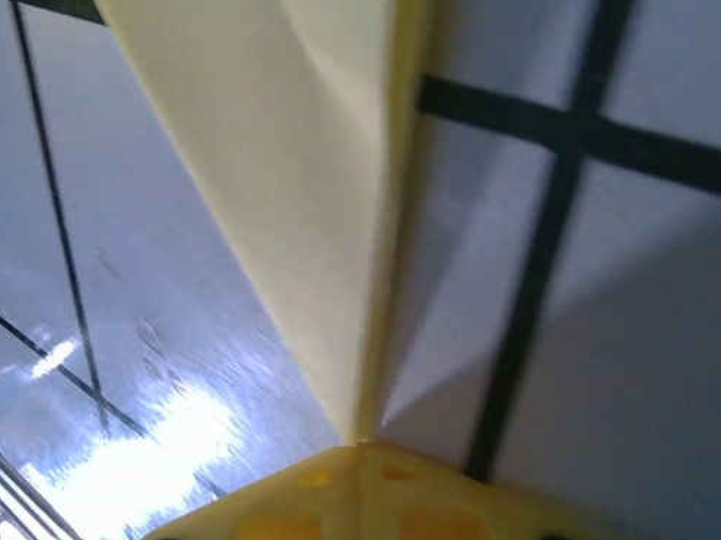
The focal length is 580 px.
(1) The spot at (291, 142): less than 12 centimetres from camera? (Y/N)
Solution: Y.
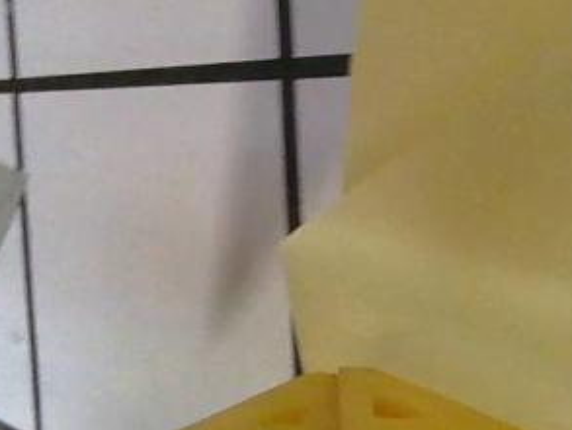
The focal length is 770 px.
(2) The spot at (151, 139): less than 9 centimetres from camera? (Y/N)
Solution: N.
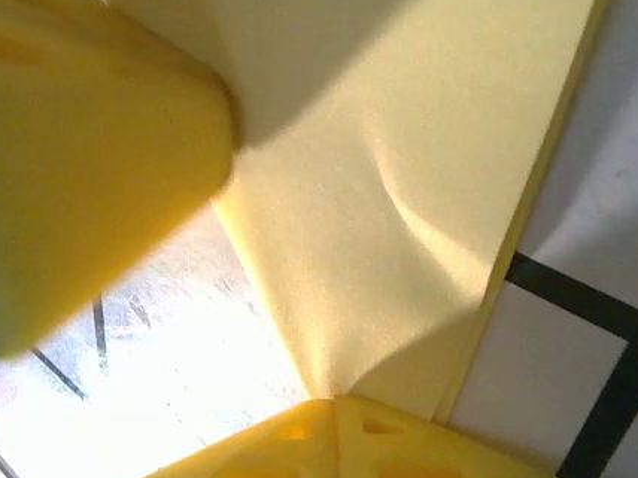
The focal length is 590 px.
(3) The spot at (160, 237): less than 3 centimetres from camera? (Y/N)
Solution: N.
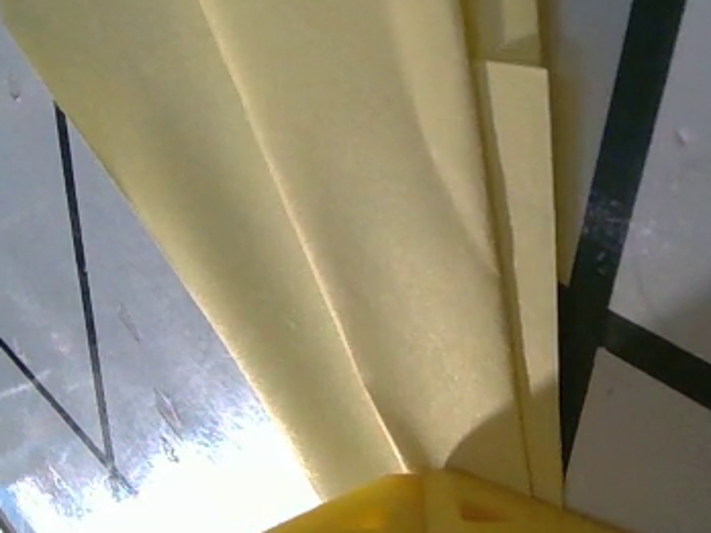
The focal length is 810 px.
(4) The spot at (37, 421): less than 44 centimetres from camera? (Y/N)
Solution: Y.
